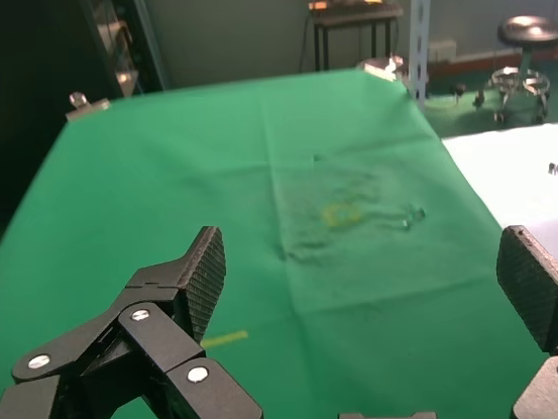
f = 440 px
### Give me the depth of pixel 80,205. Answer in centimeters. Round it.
Around 60 centimeters.

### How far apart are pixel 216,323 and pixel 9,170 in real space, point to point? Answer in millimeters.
Best guess: 1689 millimeters.

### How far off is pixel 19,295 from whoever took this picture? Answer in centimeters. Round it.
Maybe 50 centimeters.

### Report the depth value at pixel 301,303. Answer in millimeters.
I'd say 436 millimeters.

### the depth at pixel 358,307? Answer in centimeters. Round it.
About 42 centimeters.

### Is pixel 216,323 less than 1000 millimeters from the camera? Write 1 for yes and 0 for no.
1

